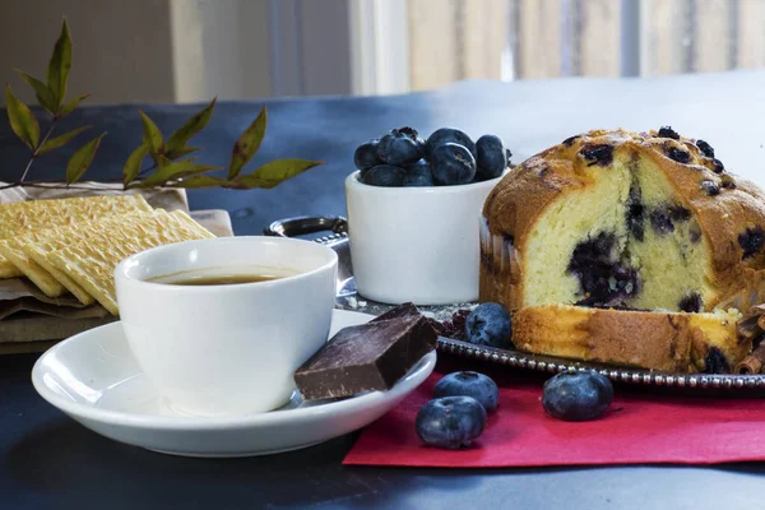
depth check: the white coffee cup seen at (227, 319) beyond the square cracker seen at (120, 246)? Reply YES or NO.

NO.

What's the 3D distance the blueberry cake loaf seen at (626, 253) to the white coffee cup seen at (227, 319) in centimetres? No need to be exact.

Around 21 cm.

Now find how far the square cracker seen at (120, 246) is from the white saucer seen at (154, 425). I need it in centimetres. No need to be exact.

Around 22 cm.

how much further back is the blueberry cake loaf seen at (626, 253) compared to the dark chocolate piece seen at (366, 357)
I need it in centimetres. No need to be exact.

Around 14 cm.

